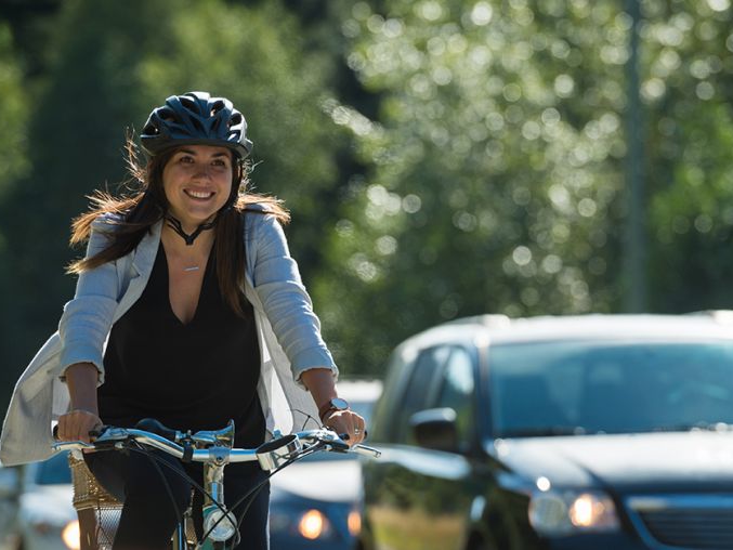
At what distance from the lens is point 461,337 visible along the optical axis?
10.8m

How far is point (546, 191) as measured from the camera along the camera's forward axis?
111 feet

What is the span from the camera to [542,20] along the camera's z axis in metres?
38.0

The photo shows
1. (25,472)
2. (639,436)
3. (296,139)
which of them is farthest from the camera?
(296,139)

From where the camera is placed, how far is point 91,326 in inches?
216

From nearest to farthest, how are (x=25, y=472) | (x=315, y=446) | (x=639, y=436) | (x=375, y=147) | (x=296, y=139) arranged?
1. (x=315, y=446)
2. (x=639, y=436)
3. (x=25, y=472)
4. (x=375, y=147)
5. (x=296, y=139)

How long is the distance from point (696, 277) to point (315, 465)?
16.8 metres

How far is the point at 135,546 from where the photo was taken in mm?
5316

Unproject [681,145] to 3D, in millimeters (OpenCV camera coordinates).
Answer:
(5146, -2114, 35177)

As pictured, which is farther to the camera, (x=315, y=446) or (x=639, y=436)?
(x=639, y=436)

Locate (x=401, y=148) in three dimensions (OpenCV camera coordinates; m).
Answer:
(0.55, -1.99, 34.03)

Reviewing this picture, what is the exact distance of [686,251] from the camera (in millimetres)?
29525

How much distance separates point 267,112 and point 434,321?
1979 centimetres

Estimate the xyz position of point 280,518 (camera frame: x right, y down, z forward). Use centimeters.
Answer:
(-47, 132, 1180)

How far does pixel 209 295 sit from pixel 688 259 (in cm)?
2429

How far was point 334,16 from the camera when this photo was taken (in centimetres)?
6346

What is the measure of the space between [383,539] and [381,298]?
946 inches

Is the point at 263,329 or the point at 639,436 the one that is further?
the point at 639,436

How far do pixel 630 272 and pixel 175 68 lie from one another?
128 feet

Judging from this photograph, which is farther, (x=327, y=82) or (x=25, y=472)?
(x=327, y=82)

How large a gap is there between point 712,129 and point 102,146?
2110 centimetres

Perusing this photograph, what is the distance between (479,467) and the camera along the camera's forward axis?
379 inches

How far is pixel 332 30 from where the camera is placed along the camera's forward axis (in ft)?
206
